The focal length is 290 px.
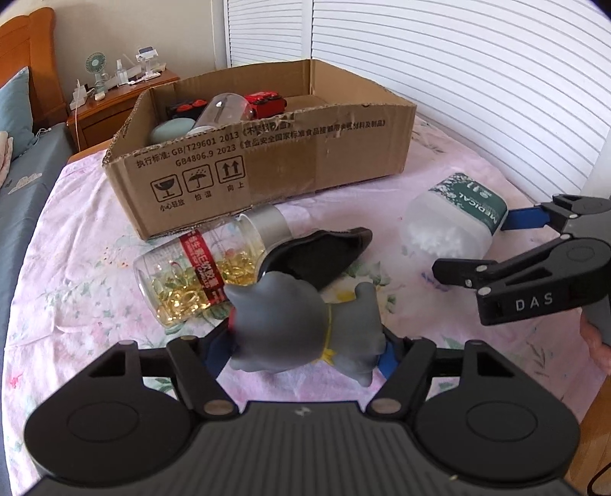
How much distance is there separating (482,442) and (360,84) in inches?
12.75

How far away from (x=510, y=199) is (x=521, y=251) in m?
0.08

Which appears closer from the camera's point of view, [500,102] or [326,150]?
[326,150]

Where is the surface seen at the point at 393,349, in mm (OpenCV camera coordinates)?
(36, 37, 106)

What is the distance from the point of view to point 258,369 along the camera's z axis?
0.12 m

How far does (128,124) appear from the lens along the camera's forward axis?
20.7 cm

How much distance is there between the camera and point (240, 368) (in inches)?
4.91

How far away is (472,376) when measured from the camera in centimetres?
6.5

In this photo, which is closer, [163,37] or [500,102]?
[500,102]

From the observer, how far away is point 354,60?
55.7 cm

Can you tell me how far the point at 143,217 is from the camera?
188mm

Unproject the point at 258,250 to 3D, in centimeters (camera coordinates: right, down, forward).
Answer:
(-2.4, -0.3, 15.6)

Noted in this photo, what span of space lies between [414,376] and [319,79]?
406 millimetres

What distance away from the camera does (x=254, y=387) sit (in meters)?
0.14

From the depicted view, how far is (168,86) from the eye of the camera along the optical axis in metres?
0.31

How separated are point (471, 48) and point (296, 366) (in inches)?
21.10

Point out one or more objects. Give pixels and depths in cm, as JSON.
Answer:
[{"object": "matte grey rubber animal toy", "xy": [302, 324], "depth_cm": 11.8}, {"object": "red toy car", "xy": [265, 101], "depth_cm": 29.5}, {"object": "brown corrugated cardboard box", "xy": [305, 152], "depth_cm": 20.4}]

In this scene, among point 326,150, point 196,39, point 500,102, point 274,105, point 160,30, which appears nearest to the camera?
point 326,150
